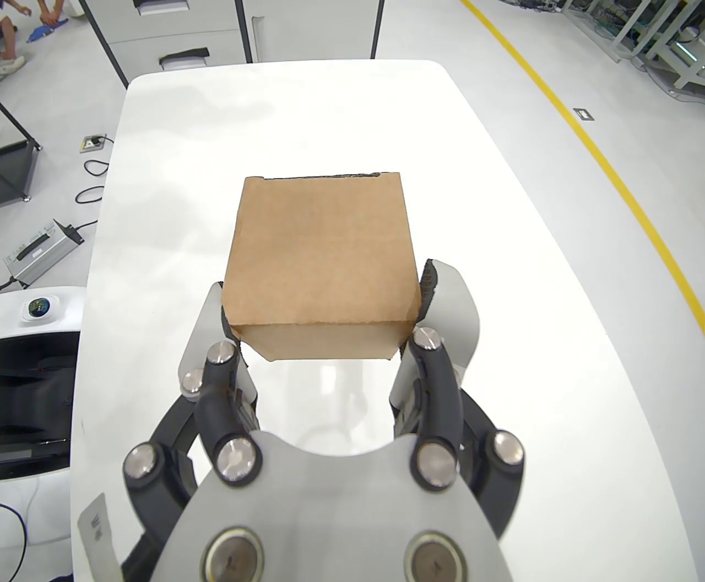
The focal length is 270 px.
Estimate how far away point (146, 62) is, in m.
0.68
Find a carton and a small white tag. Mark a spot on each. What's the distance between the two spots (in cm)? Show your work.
Carton: at (320, 248), depth ≈ 11.2 cm
Small white tag: at (97, 521), depth ≈ 20.5 cm
Gap across the image ≈ 29.8 cm
Depth gap = 20.5 - 11.2 = 9.3 cm
Total distance = sqrt(gap across the image^2 + depth gap^2) = sqrt(29.8^2 + 9.3^2) = 31.2 cm
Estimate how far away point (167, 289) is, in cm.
29.5
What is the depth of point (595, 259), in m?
1.15
